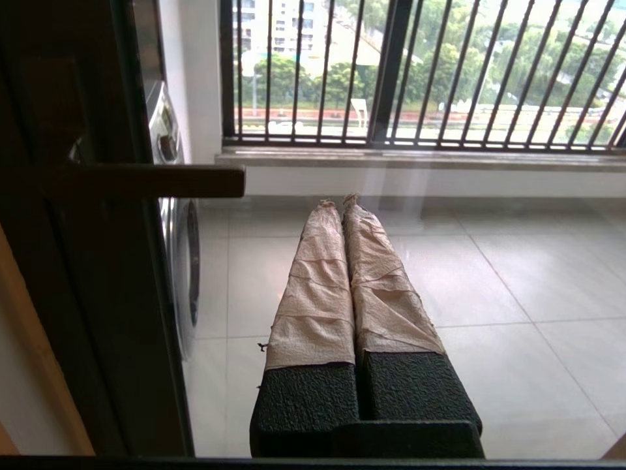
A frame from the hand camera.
Operator: Estimate how far from the lens pixel (66, 313) is. Round it. Spell it out.
Robot: Thirty centimetres
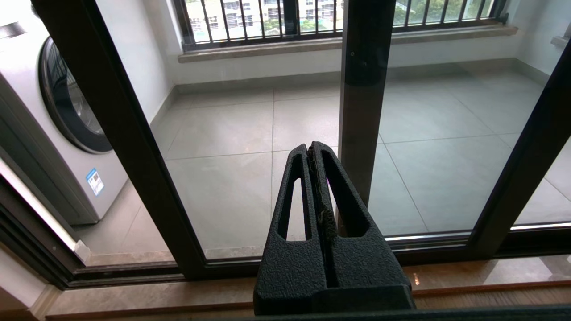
Operator: Estimate how far from the lens pixel (220, 304) is. Round it. Spell it out.
Robot: Eighty-six centimetres
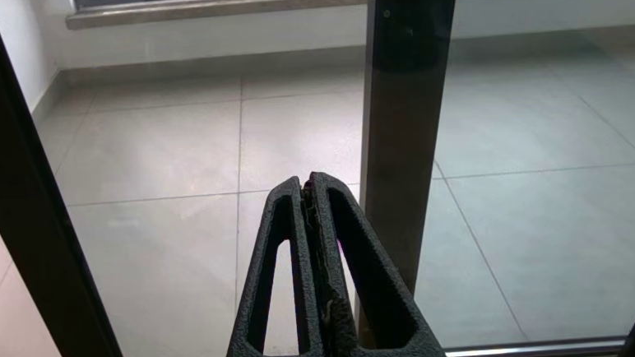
Operator: Estimate how far from the lens pixel (12, 338) is. Round it. Spell it out.
Robot: One hundred three centimetres
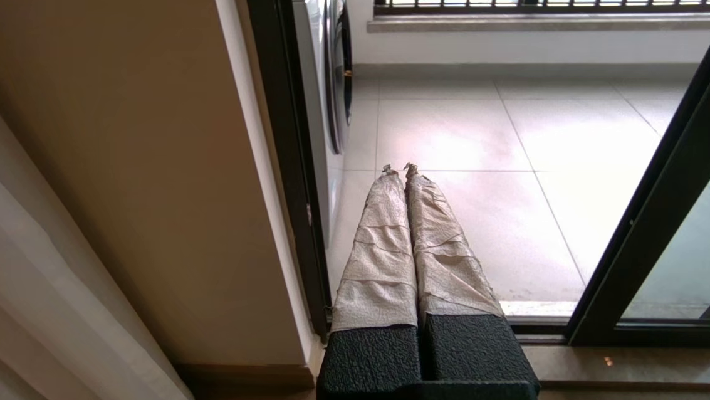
Operator: Estimate how far from the lens pixel (90, 65) is. Round it. Spell it out.
Robot: Forty-one centimetres
